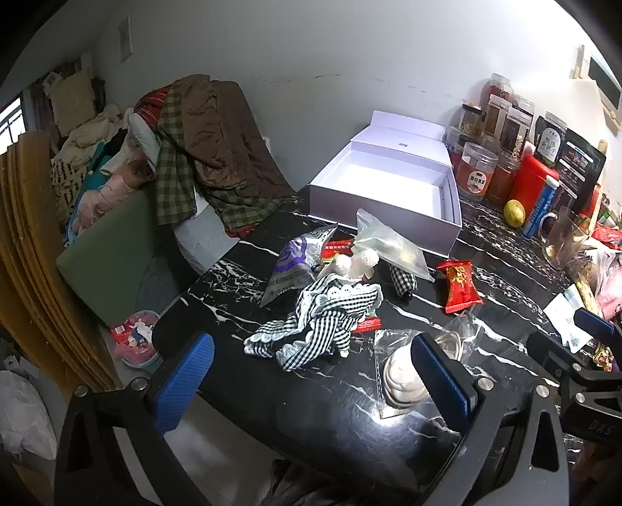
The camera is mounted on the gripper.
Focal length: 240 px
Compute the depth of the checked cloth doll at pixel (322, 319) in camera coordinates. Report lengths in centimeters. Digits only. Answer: 19.1
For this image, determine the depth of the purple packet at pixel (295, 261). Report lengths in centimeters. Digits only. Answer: 23.3
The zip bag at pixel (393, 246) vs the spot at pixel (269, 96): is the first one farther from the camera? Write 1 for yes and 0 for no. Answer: 0
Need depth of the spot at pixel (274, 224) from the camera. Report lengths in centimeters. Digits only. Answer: 35.7
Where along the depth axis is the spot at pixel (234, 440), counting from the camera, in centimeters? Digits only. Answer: 60.4
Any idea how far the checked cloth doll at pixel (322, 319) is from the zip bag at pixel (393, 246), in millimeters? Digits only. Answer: 98
